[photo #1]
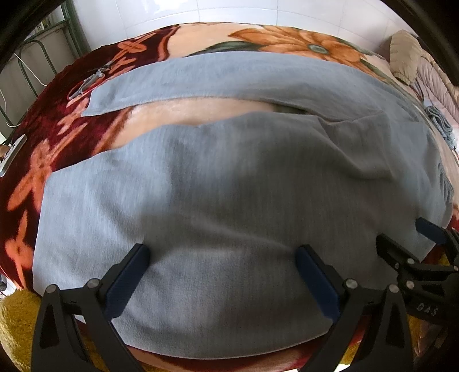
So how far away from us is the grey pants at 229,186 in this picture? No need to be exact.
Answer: 4 inches
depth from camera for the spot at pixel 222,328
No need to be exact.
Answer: 3 inches
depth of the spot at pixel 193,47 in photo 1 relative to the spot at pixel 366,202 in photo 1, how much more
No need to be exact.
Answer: 8 inches
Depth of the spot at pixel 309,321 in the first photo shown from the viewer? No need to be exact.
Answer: 3 inches
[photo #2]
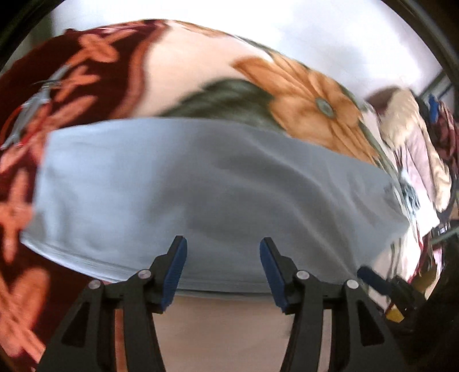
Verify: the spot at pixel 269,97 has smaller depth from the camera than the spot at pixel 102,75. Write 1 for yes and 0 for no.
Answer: 0
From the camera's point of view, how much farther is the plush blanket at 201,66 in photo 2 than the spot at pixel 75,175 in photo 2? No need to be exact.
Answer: 5 inches
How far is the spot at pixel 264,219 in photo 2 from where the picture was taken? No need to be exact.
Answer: 6 inches
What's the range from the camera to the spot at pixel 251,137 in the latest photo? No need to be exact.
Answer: 8 inches
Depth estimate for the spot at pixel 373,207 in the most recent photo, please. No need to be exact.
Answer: 9 inches
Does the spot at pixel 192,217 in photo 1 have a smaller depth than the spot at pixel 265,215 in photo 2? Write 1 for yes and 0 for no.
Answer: 1
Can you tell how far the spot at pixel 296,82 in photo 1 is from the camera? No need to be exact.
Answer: 7 inches
